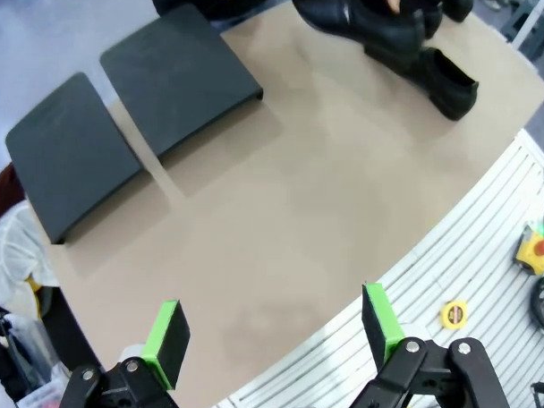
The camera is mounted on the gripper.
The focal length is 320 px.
Question: Which has the larger distance to the camera, the spot at pixel (465, 205) or the counter seen at (276, 194)?
Answer: the spot at pixel (465, 205)

Question: distance from camera to the spot at pixel (345, 204)?
Answer: 53.1 cm.

Question: How big is the depth gap between the spot at pixel (65, 310) and the spot at pixel (187, 106)?
Answer: About 48.2 cm.

Question: How far from the camera would you say the spot at pixel (526, 273) is?
Answer: The depth is 60.1 cm.

Question: Tell me the distance from the camera to the spot at pixel (379, 63).
Answer: I'd say 61.6 cm.

Question: Could you work out the distance between the spot at pixel (430, 274) and the counter seen at (276, 194)?
Answer: That's roughly 37.5 cm.

